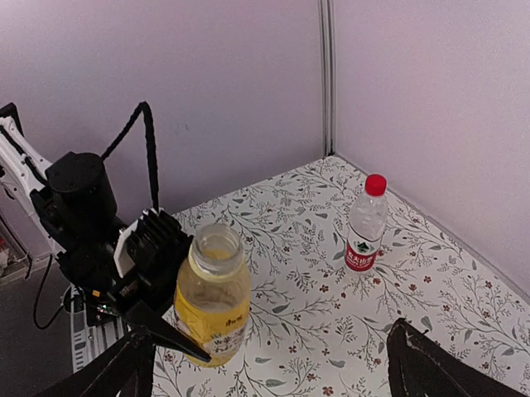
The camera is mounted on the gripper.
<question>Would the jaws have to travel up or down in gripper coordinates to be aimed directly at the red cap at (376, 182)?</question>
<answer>Down</answer>
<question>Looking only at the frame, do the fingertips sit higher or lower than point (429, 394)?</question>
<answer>Higher</answer>
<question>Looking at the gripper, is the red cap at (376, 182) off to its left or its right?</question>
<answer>Right</answer>
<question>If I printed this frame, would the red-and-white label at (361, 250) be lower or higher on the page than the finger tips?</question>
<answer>Higher</answer>
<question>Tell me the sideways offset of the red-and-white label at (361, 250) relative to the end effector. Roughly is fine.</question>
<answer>16 cm to the right</answer>
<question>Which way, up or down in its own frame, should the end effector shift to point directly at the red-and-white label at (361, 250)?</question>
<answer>Down</answer>
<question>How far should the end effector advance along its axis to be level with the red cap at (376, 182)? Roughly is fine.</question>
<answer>~30 cm</answer>
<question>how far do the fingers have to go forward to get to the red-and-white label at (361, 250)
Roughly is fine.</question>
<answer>~31 cm</answer>
